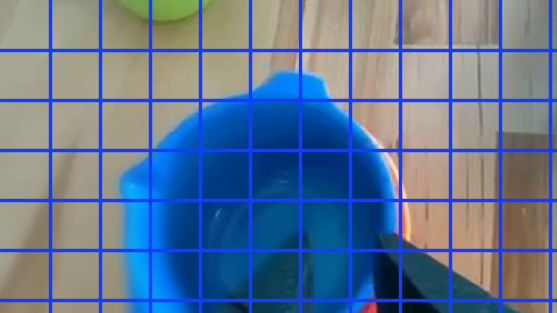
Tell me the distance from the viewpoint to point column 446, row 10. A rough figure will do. 23 cm
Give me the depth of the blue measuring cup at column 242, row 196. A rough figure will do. 17 cm
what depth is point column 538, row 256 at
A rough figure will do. 18 cm
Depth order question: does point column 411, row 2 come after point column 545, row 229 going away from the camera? yep
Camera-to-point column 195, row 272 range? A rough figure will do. 16 cm
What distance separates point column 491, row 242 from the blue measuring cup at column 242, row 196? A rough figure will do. 9 cm
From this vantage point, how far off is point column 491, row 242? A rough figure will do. 18 cm
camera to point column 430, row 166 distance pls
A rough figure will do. 20 cm
